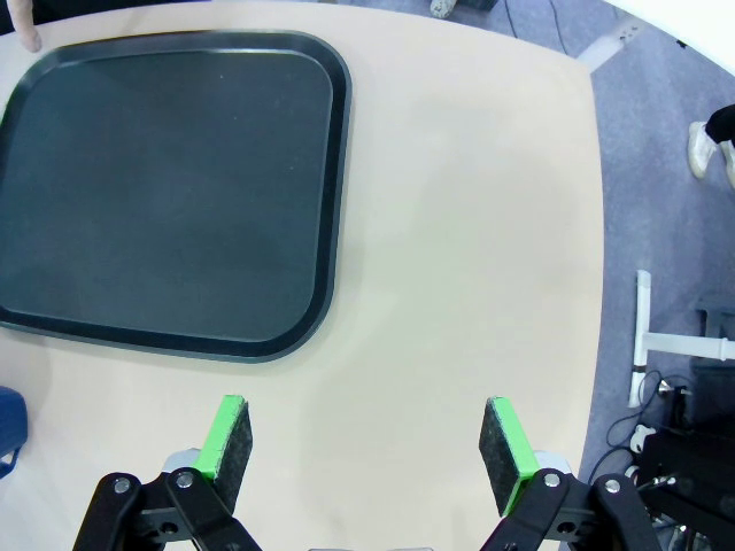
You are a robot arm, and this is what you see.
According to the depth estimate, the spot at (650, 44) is 1365 millimeters from the camera.
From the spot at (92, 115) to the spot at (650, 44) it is 2127 millimeters.
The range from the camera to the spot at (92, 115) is 287 millimeters.
